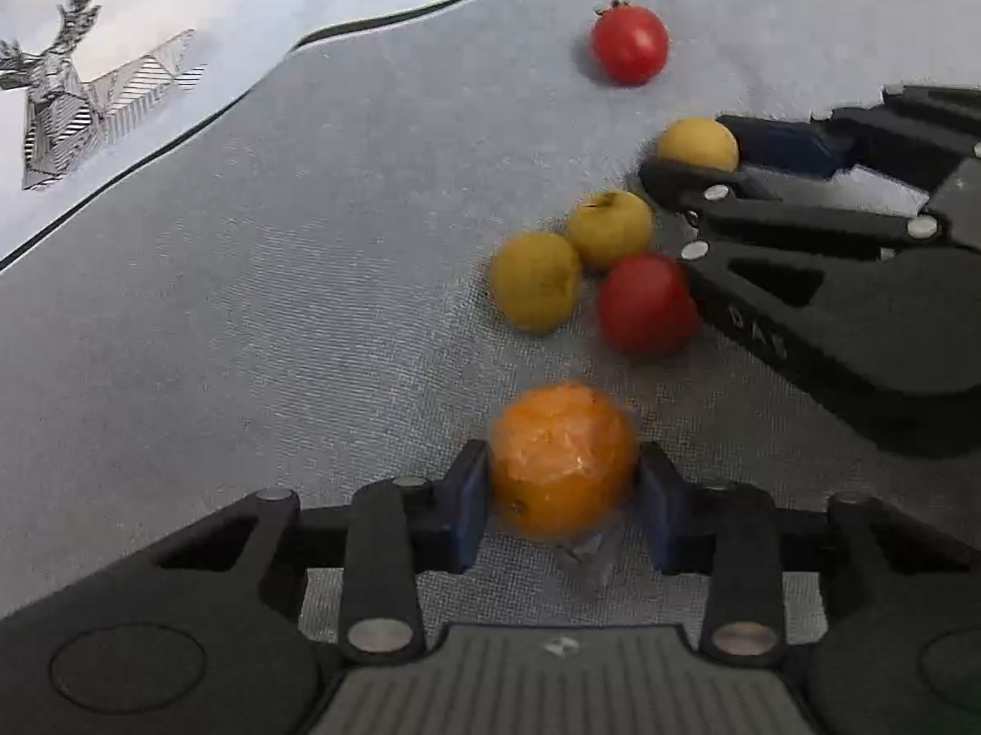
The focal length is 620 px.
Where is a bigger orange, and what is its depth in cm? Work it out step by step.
Position in the image: (562, 448)
Opposite edges: (562, 383), (565, 537)
Apparent size = √((565 - 562)² + (537 - 383)²) = 154 px
Real size ≈ 3.5 cm
Distance from the camera = focal length · real size / apparent size = 620 · 3.5 / 154 = 14.1 cm
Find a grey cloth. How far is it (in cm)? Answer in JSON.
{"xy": [271, 309], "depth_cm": 18.1}
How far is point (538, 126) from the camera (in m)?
0.216
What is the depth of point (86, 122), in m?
0.220
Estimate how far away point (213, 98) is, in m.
0.220
